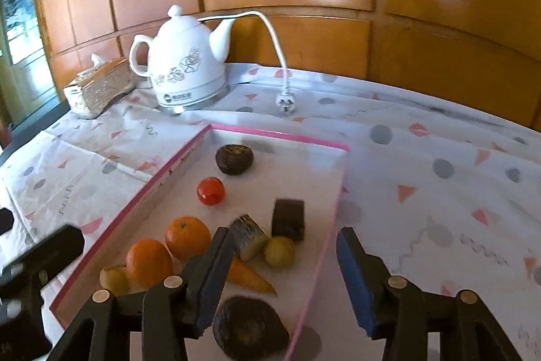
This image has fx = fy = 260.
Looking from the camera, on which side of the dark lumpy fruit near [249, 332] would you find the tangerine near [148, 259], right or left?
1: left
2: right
1
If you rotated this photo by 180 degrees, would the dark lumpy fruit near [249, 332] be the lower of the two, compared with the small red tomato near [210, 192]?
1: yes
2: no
2
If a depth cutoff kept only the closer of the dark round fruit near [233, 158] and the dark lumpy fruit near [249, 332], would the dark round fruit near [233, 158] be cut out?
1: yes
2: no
1
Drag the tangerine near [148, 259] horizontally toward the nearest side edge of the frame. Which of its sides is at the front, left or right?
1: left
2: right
1
